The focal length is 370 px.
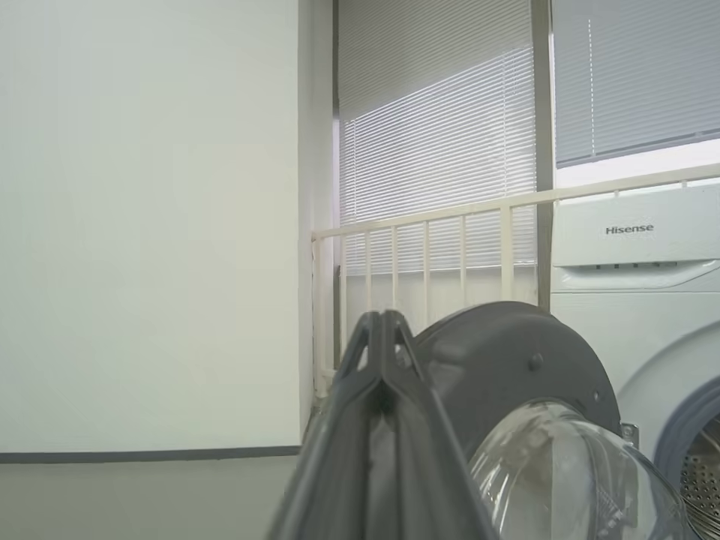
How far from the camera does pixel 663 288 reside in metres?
0.420

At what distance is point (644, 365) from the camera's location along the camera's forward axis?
1.428ft

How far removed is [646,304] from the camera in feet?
1.418

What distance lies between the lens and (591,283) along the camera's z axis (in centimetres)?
47.7

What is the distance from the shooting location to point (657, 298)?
1.390 feet

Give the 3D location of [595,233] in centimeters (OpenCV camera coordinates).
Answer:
(32.3, -5.0, 48.4)

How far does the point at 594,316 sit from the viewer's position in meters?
0.473

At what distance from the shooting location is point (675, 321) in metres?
0.411

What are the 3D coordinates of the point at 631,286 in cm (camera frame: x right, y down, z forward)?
(34.3, 2.1, 44.4)

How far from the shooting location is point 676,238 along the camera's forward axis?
0.422 metres

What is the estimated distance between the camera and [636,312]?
0.440 metres
